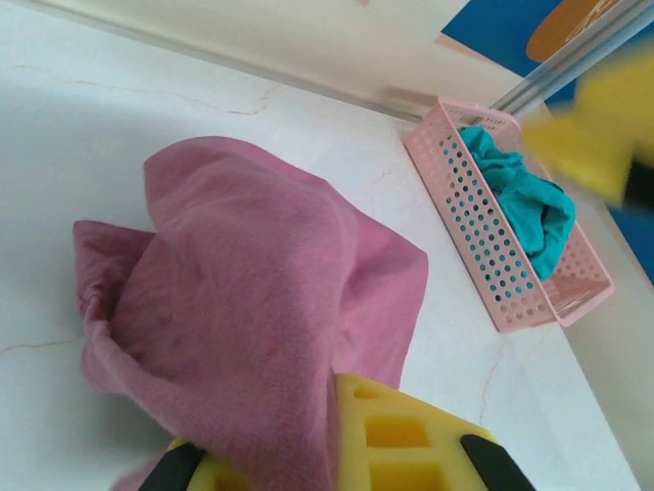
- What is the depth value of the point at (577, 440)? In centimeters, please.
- I'd say 52.3 cm.
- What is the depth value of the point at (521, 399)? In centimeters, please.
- I'd say 49.1 cm.
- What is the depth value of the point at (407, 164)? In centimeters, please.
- I'd say 58.6 cm.
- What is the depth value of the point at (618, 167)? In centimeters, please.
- I'd say 20.8 cm.
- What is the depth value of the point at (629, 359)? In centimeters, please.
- I'd say 62.1 cm.
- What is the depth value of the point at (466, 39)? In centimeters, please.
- I'd say 57.1 cm.
